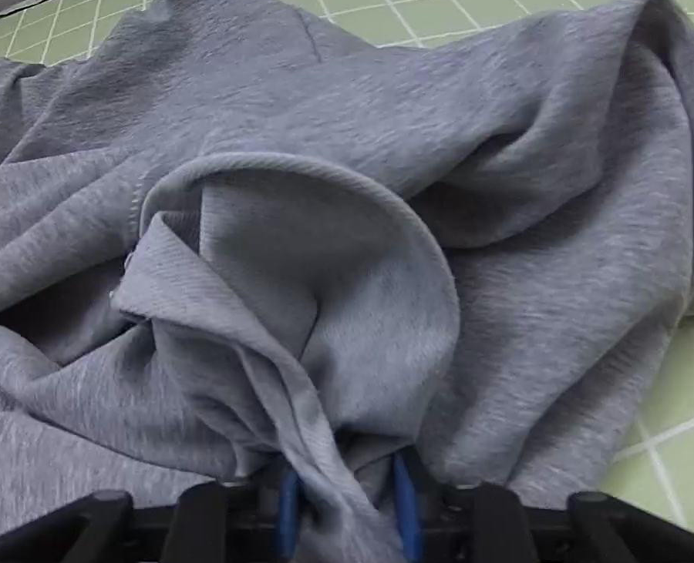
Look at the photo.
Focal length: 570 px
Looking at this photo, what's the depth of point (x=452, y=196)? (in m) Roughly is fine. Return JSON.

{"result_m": 0.15}

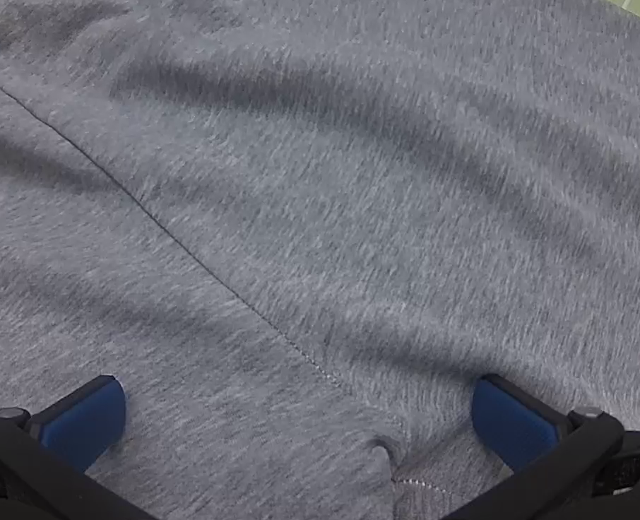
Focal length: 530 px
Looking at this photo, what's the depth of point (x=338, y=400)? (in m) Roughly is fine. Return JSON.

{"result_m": 0.15}

